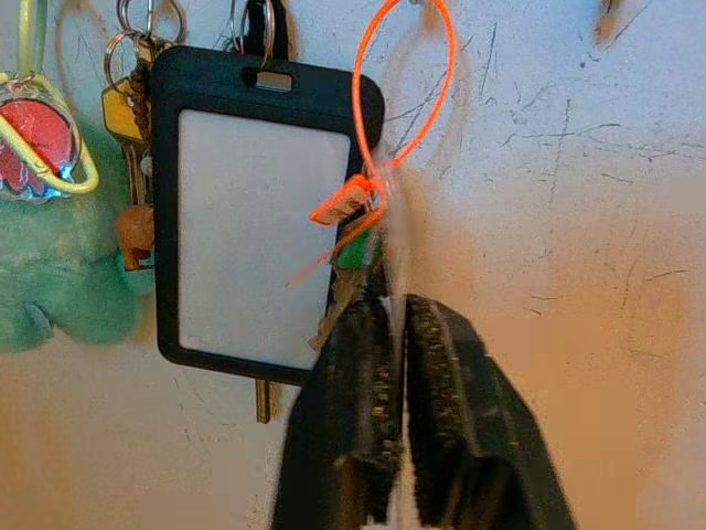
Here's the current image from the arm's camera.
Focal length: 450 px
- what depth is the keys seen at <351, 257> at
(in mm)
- About 113 millimetres.
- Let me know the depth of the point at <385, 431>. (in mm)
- I'd estimate 66 millimetres.
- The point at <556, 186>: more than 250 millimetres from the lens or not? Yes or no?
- No.
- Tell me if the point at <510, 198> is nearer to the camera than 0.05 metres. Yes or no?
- No.
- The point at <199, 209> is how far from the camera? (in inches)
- Close to 5.1 inches.
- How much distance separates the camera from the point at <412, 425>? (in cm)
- The camera is 7.9 centimetres from the point at <412, 425>.
